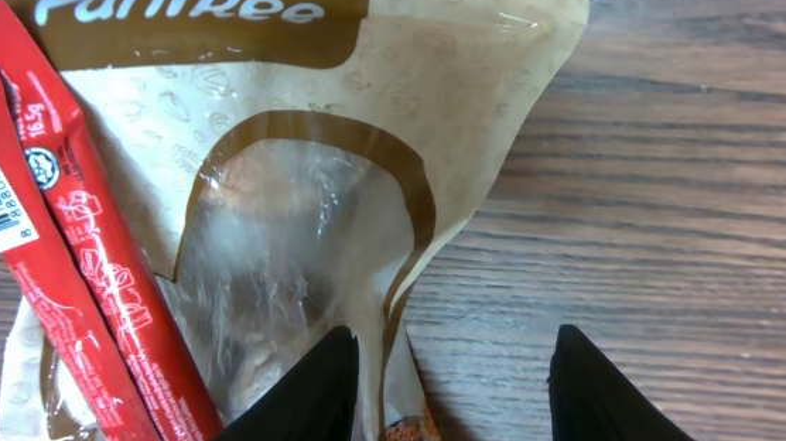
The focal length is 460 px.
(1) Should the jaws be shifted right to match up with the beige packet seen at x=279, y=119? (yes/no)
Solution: no
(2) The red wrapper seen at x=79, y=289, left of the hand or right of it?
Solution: Left.
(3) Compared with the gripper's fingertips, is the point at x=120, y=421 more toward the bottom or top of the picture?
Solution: The point at x=120, y=421 is nearer the bottom of the picture than the gripper's fingertips.
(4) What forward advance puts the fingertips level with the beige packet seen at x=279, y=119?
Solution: It's 1.2 cm.
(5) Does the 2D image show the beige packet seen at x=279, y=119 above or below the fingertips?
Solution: The beige packet seen at x=279, y=119 appears above the fingertips in the 2D image.
